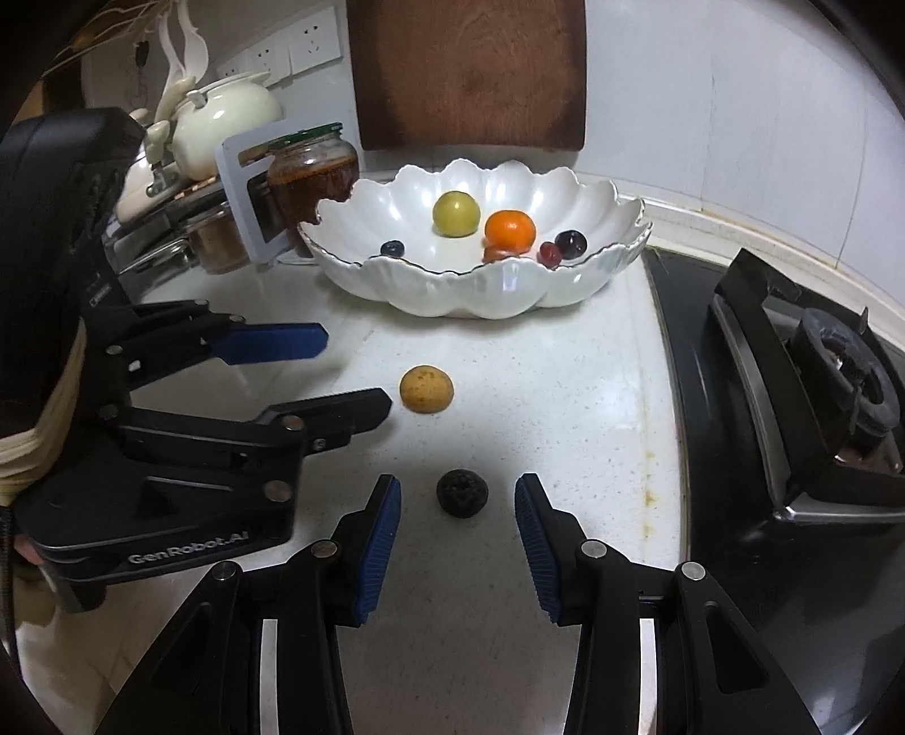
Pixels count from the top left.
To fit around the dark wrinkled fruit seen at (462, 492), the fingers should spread 2.2cm.
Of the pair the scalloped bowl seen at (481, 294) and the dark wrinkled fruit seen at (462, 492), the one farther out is the scalloped bowl.
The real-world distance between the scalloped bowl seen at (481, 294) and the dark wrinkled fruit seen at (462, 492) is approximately 10.3cm.
